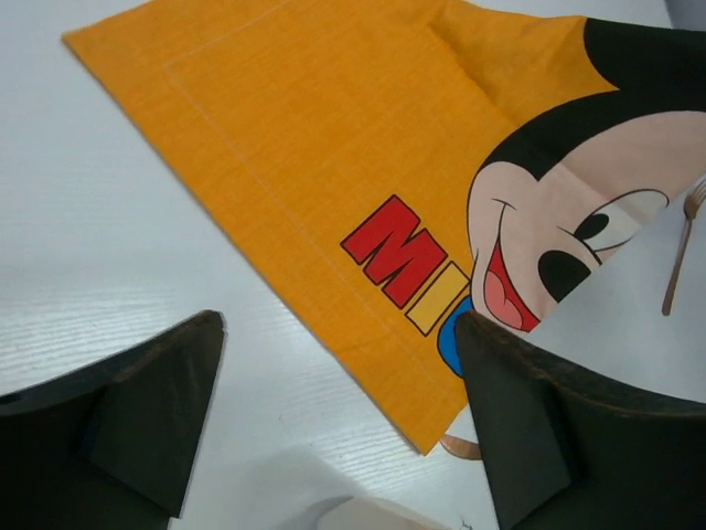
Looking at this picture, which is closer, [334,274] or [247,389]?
[247,389]

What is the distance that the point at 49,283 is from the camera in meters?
0.270

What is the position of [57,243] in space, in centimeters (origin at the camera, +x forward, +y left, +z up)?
(27.7, 19.3, 1.8)

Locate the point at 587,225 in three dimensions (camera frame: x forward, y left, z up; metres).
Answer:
(0.391, -0.211, 0.041)

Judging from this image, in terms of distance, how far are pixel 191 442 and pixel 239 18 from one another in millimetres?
358

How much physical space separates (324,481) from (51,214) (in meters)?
0.261

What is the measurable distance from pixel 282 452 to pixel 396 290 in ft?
0.503

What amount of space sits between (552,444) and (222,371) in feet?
0.849

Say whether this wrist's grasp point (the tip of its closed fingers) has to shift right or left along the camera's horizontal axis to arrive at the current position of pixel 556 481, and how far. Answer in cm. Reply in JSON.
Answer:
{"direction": "right", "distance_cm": 4.2}

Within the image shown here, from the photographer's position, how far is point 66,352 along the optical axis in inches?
10.48

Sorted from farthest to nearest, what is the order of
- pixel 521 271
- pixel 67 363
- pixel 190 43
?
pixel 521 271 > pixel 190 43 > pixel 67 363

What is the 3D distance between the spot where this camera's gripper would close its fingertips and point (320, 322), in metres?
0.188

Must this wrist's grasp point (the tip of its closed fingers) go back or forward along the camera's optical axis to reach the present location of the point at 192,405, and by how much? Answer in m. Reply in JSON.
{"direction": "back", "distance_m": 0.027}

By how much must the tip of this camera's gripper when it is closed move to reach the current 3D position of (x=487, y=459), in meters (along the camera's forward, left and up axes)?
(-0.030, -0.042, -0.036)

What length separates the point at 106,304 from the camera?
0.280 meters

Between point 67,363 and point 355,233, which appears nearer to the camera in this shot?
point 67,363

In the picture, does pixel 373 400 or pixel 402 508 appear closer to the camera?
pixel 402 508

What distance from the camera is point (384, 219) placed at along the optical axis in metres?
0.375

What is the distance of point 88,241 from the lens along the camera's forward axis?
0.284 m

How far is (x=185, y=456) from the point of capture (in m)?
0.119

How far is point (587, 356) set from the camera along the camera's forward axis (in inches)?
17.40

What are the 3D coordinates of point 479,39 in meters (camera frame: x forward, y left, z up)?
(0.417, -0.120, 0.226)

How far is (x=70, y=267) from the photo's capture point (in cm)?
27.6

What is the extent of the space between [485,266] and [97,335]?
32.1cm

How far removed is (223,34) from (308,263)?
0.662 feet

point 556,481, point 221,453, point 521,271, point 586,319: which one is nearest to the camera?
point 556,481

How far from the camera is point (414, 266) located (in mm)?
377
